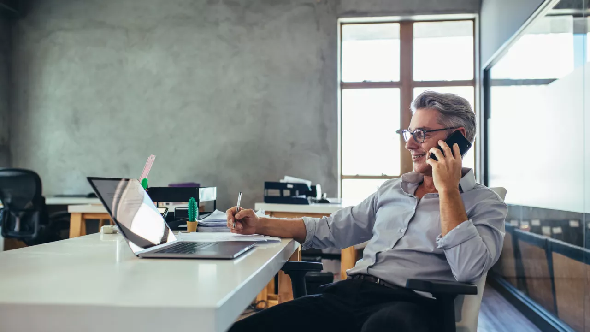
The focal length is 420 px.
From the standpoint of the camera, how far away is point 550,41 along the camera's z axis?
2473 millimetres

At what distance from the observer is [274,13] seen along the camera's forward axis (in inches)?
179

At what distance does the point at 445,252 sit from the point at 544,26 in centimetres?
212

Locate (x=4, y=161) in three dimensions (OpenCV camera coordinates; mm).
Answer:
(-3249, -49, 4695)

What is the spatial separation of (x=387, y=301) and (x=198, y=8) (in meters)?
4.25

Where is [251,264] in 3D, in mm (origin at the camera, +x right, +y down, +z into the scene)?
(-88, 200, 852)

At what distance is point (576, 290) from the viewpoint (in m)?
2.15

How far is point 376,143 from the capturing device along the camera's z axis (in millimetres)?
4594

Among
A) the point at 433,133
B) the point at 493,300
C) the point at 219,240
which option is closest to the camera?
the point at 219,240

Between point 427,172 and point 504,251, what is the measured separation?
2.47m

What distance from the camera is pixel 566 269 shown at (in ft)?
7.43

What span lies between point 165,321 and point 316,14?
437cm

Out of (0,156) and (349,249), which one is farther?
(0,156)

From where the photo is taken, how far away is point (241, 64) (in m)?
4.57

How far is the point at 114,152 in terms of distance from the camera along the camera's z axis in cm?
468

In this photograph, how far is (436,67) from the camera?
14.8 feet

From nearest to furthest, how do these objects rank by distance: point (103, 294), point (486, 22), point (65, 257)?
point (103, 294)
point (65, 257)
point (486, 22)

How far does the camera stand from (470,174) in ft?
4.50

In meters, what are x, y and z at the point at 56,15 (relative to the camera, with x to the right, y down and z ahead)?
(-2.72, -1.71, 4.79)

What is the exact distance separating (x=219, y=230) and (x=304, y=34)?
3.48 meters

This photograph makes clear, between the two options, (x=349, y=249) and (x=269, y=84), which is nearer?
(x=349, y=249)

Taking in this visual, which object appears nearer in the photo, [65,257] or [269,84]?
[65,257]

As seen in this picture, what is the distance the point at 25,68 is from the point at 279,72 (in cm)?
293
